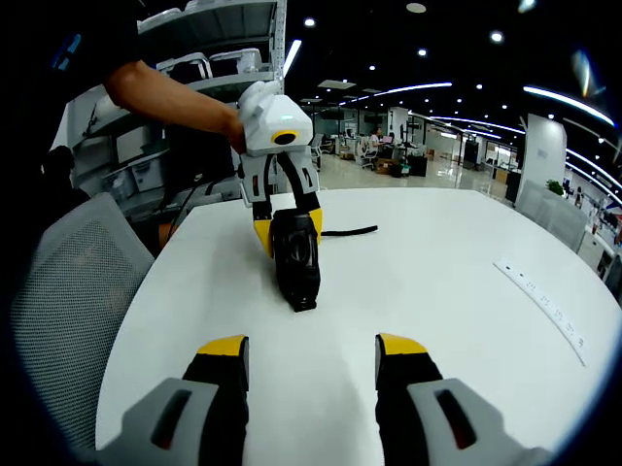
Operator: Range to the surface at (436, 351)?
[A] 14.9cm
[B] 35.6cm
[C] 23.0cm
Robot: [A] 14.9cm
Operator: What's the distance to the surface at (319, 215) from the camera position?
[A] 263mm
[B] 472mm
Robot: [A] 263mm
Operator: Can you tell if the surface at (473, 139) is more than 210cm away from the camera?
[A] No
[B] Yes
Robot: [B] Yes
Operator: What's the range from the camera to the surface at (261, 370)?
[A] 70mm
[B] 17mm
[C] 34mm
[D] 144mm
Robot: [D] 144mm
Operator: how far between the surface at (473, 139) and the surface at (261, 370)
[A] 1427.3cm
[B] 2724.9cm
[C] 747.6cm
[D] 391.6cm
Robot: [C] 747.6cm
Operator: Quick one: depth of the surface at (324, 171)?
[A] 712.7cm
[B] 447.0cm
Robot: [B] 447.0cm
